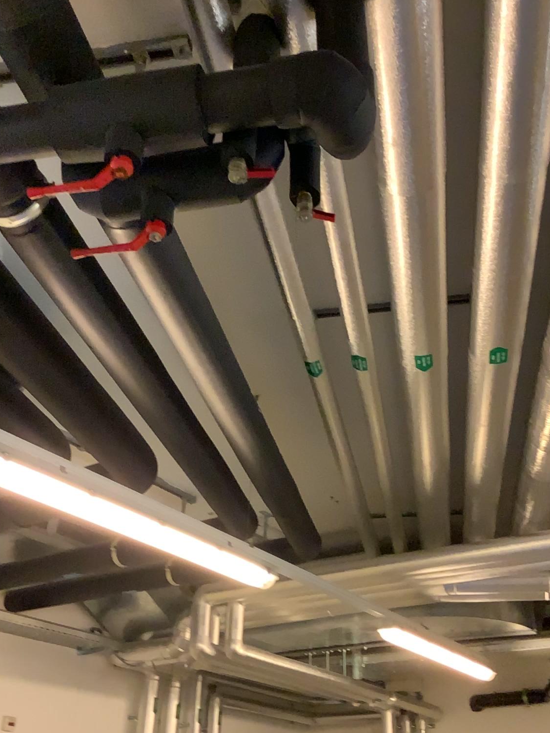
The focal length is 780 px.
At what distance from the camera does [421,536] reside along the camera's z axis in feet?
15.3

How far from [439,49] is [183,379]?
119 cm

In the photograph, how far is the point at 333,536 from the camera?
4299 mm

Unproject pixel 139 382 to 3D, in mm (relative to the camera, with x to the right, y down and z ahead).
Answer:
(-425, 51, 2456)

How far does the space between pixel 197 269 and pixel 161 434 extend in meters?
0.58

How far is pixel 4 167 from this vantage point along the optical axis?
1.63 metres

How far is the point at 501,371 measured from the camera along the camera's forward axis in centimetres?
303

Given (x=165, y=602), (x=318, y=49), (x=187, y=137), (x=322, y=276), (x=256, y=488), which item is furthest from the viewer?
(x=165, y=602)

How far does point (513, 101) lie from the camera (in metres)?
1.87

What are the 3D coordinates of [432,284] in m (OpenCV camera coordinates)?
(0.51, -0.27, 2.53)

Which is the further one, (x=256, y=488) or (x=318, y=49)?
(x=256, y=488)

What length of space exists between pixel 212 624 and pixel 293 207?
3.54 meters

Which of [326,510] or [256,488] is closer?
[256,488]

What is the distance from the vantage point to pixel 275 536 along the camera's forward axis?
3.59 meters

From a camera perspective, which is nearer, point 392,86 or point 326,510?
point 392,86

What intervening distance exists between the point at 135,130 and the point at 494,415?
95.2 inches

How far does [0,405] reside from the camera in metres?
2.60

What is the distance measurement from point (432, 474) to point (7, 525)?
2033mm

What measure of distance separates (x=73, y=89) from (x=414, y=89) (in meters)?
0.80

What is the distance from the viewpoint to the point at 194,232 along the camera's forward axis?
262 cm

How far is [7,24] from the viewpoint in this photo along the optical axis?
1.36 m

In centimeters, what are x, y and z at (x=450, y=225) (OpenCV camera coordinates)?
(59, -47, 262)

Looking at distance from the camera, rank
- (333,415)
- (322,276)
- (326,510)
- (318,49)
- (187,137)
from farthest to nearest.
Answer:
(326,510), (333,415), (322,276), (318,49), (187,137)
